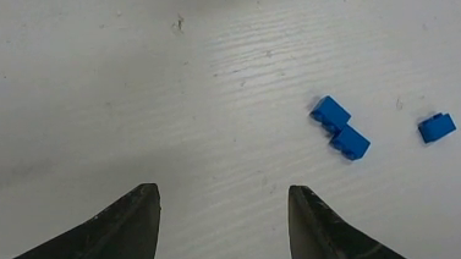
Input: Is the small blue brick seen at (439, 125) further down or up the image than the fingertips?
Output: In the image, the small blue brick seen at (439, 125) appears further up.
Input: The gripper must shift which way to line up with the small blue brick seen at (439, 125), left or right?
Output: Hmm, right.
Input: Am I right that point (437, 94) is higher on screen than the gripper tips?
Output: Yes.
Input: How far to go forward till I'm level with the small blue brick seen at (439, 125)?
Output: The small blue brick seen at (439, 125): 3.2 in.
